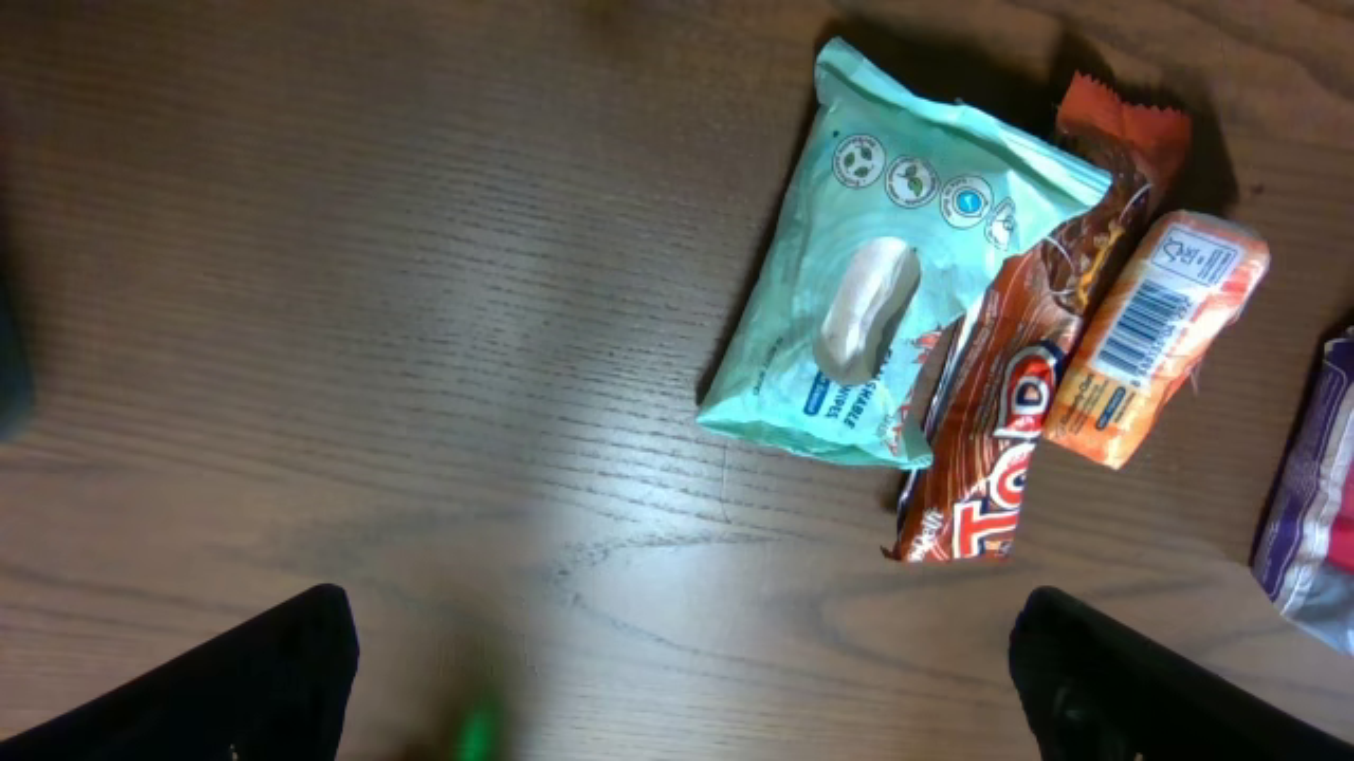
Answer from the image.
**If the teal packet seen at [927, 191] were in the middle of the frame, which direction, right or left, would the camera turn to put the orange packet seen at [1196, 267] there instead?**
right

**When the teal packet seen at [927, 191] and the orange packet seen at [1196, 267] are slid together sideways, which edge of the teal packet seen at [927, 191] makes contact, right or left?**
right

